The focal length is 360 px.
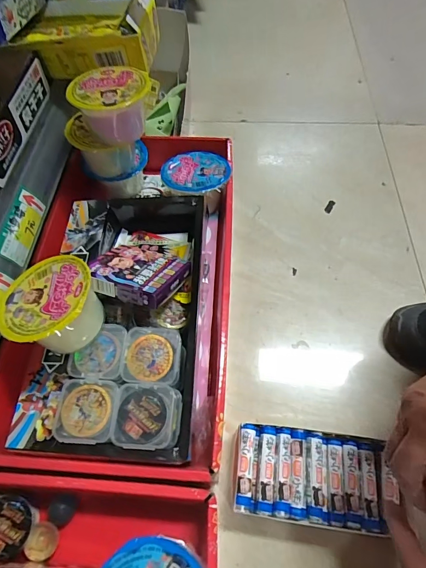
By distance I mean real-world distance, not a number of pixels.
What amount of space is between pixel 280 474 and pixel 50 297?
0.927 ft

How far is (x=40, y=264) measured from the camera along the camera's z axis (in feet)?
1.179

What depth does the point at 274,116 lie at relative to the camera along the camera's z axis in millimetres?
743

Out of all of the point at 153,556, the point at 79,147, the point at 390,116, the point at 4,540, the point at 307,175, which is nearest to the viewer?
the point at 153,556

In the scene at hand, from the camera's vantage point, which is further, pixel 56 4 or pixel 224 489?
pixel 56 4

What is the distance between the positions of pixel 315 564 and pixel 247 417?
150mm

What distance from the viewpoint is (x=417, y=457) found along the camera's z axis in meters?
0.265

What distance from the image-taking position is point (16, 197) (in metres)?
0.385

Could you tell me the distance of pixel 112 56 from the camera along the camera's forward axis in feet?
1.437

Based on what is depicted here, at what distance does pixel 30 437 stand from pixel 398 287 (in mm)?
495

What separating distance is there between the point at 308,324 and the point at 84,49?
449mm

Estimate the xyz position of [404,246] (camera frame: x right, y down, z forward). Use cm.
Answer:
(28.9, -5.7, 55.9)

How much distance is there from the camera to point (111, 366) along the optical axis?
35.8 centimetres

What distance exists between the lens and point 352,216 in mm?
592

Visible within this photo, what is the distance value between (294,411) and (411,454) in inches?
7.28

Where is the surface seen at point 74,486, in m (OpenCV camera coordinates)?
(-0.120, 0.174, 0.311)

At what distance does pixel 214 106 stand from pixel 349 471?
2.302 feet

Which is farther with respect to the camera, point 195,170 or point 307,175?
point 307,175

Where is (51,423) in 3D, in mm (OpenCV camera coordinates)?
(-153, 132, 340)

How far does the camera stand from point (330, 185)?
63.3 centimetres

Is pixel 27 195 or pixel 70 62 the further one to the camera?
pixel 70 62

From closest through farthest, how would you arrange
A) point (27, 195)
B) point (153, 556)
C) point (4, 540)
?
point (153, 556)
point (4, 540)
point (27, 195)

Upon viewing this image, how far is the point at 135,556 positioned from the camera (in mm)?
274
